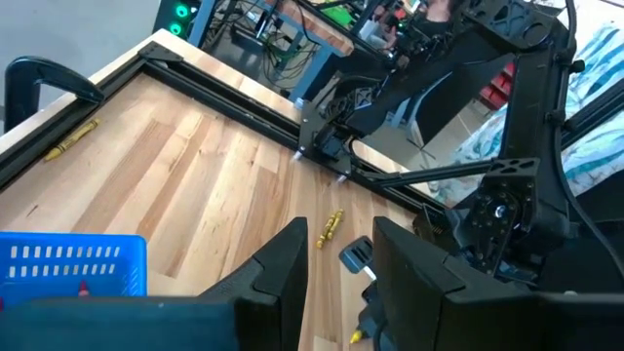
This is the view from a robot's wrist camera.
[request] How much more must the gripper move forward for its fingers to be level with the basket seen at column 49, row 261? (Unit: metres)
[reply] That'd be 0.130 m.
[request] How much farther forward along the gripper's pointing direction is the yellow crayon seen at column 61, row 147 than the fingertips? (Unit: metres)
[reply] That'd be 0.258 m.
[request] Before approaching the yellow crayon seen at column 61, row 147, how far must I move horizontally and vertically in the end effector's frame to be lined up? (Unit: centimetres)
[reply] Move 30.6 cm to the left and 3.6 cm down.
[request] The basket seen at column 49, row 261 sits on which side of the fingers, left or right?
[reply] Left, that's it.
